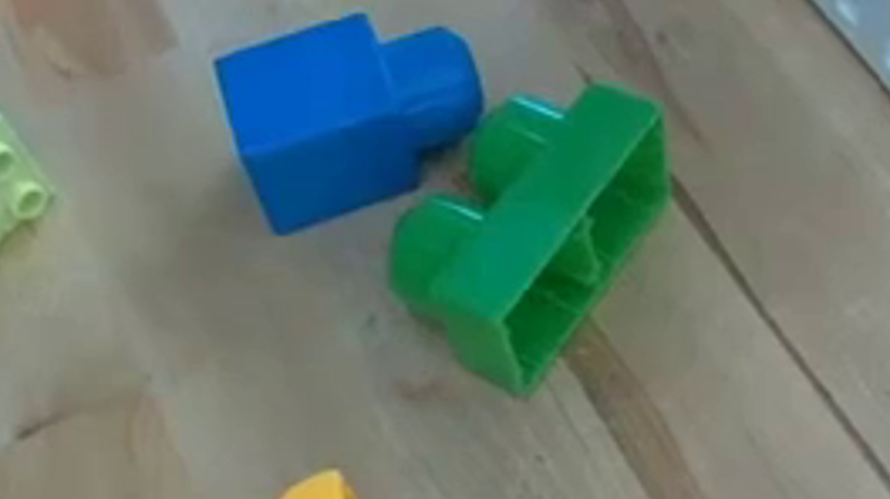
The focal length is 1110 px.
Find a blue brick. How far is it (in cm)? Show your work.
Pixel: (332, 116)
Endpoints: (239, 150), (475, 71)
Span in the image = √((475 − 239)² + (150 − 71)²) = 249 px
Actual span ≈ 5.8 cm
Depth = focal length × actual span / span in the image = 1110 × 5.8 / 249 = 25.9 cm
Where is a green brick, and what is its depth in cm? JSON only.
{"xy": [534, 227], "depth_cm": 22.8}
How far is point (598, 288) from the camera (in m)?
0.251
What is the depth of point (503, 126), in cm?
24.8
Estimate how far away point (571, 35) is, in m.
0.289
